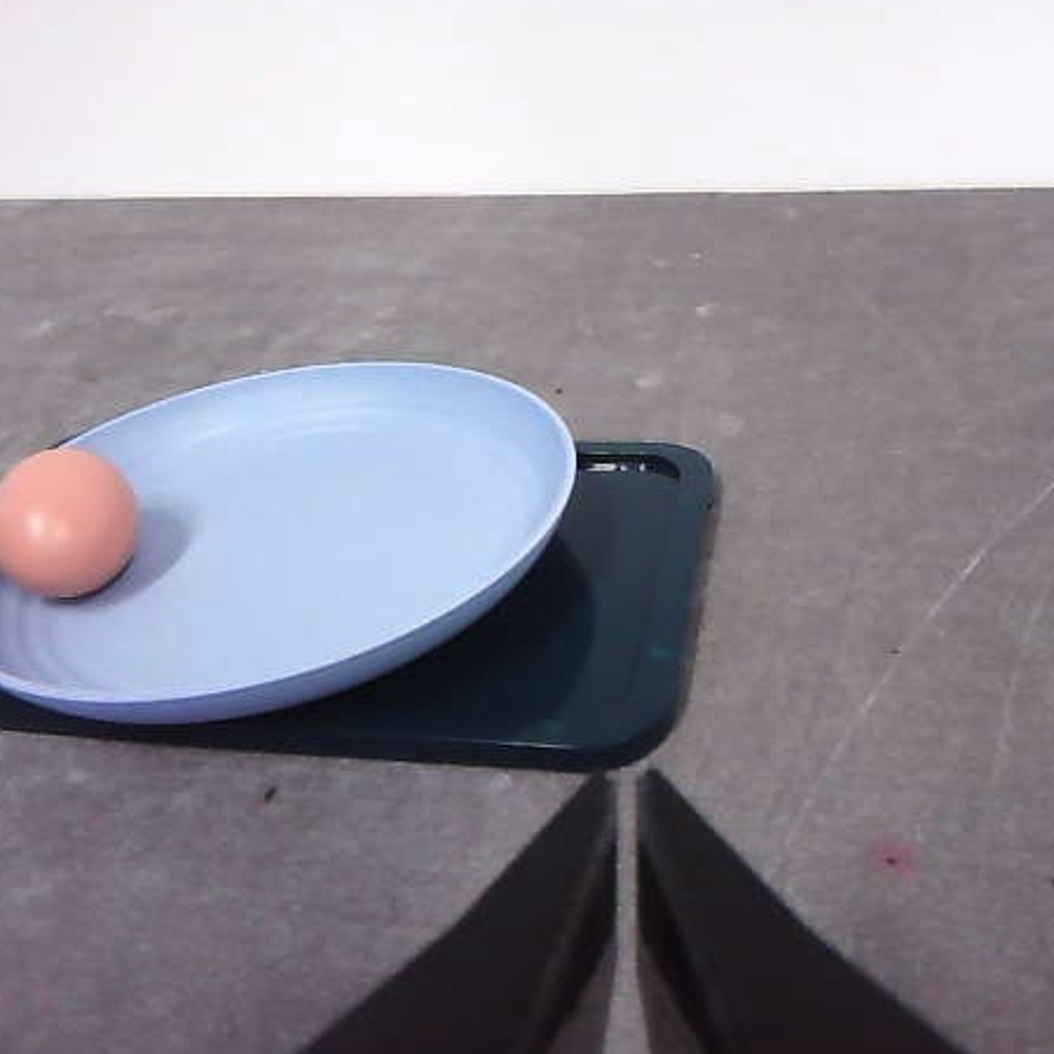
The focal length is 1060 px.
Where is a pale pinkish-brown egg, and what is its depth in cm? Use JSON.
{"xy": [66, 518], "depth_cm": 32.0}
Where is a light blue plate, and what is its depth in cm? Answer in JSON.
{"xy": [357, 539], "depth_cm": 35.8}
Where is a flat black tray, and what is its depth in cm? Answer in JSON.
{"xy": [603, 668], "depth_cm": 30.4}
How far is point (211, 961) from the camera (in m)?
0.237
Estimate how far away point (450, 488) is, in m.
0.376
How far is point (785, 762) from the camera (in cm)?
27.8
